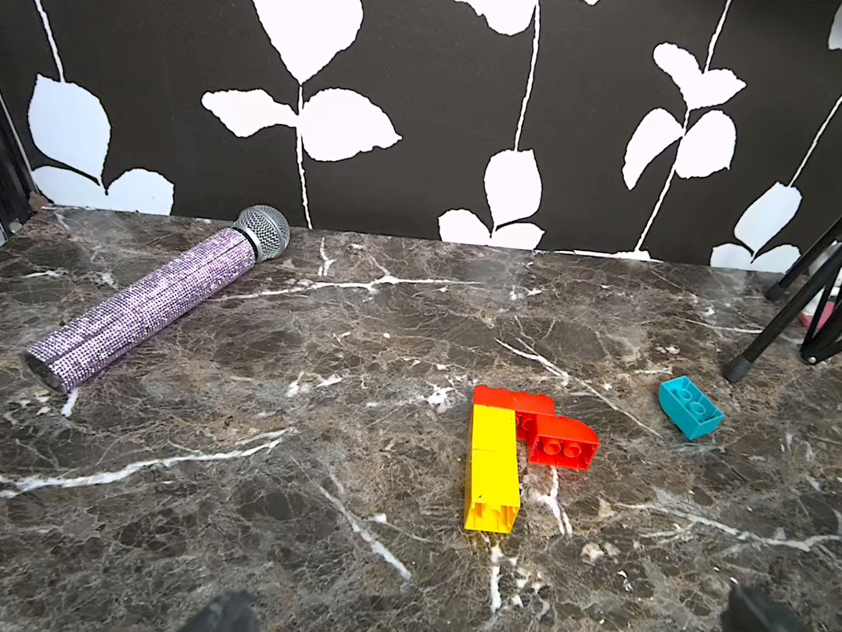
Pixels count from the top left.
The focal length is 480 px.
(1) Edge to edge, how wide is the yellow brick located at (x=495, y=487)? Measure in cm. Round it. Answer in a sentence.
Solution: The breadth of the yellow brick located at (x=495, y=487) is about 3 centimeters.
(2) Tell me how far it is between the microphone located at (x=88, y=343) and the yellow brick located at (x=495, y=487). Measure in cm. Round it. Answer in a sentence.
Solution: The vector from the microphone located at (x=88, y=343) to the yellow brick located at (x=495, y=487) has a length of 30 centimeters.
